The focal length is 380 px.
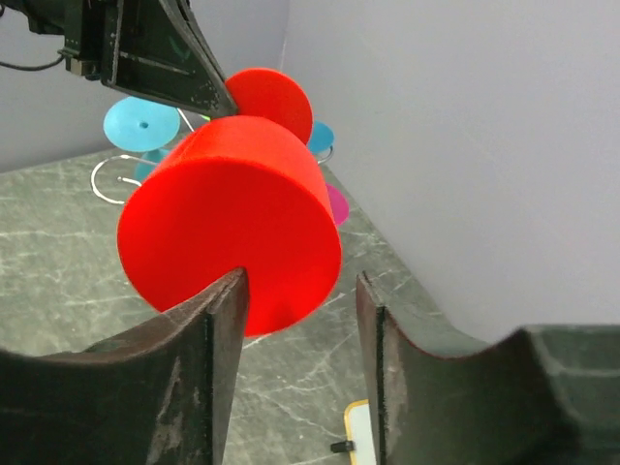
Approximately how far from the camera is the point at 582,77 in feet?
1.393

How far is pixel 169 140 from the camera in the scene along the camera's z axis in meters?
0.392

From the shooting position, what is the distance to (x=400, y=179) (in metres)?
0.727

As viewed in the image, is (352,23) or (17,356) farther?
(352,23)

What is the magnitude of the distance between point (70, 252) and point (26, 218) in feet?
0.357

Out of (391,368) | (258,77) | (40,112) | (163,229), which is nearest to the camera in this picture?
(391,368)

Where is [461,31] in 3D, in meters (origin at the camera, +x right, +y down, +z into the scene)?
(0.200, -0.274, 0.522)

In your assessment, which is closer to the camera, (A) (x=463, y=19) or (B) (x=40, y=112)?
(A) (x=463, y=19)

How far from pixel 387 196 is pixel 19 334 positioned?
2.165 ft

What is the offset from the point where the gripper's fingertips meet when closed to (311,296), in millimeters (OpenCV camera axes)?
(1, 10, 4)

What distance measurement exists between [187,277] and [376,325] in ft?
0.249

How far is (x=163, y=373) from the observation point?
2.41 inches

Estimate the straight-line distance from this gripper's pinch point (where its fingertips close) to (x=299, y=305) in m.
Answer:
0.016

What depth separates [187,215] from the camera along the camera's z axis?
131 mm

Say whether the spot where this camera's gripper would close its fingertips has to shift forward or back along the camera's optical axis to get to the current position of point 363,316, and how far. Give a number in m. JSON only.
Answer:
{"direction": "back", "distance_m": 0.018}

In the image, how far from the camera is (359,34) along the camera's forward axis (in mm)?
680

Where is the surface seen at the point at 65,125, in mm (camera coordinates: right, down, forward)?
(-491, -203, 734)

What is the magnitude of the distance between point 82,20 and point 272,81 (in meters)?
0.116

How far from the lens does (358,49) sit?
697mm

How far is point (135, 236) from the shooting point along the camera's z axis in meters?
0.135

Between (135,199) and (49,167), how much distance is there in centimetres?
77.4

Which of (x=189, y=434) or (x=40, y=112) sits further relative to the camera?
(x=40, y=112)

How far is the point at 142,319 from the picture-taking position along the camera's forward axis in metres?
0.613

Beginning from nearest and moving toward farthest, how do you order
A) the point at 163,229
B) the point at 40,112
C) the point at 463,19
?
the point at 163,229, the point at 463,19, the point at 40,112

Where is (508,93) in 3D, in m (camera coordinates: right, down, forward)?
(0.252, -0.180, 0.499)

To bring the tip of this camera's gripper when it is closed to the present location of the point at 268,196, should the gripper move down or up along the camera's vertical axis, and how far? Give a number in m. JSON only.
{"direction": "up", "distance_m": 0.028}

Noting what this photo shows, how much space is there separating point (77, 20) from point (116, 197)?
1.872 ft
